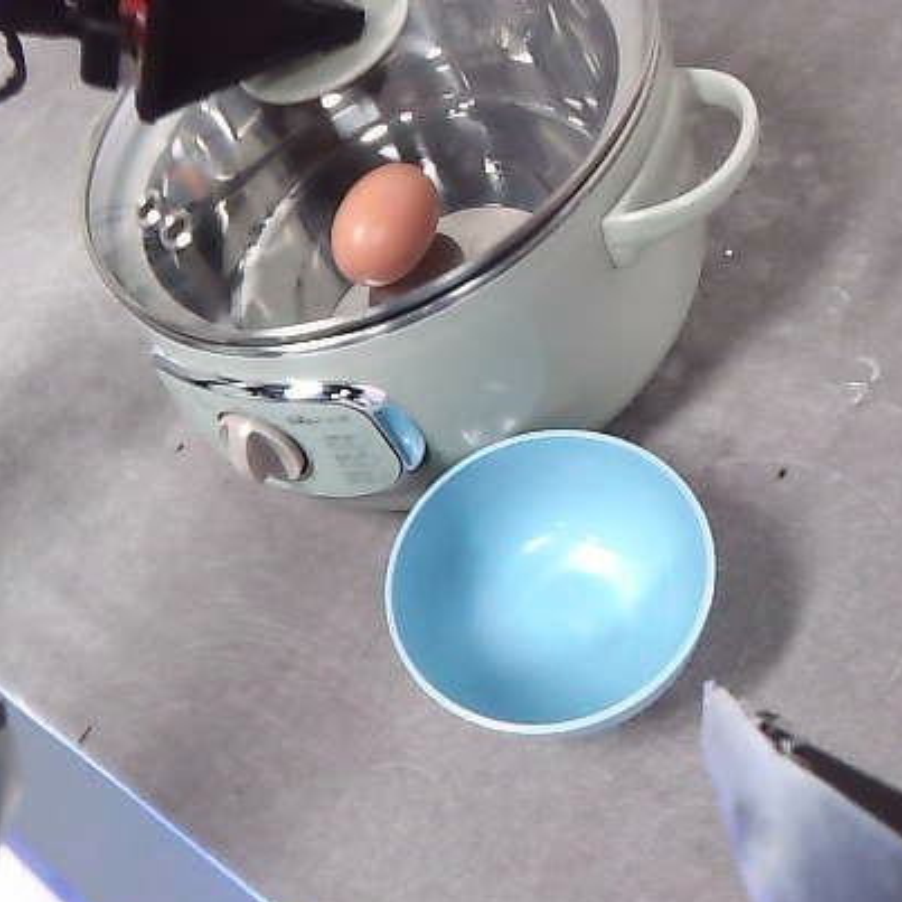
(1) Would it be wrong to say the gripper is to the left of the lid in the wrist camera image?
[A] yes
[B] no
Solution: [B] no
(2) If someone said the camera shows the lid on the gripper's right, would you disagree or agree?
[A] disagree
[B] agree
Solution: [B] agree
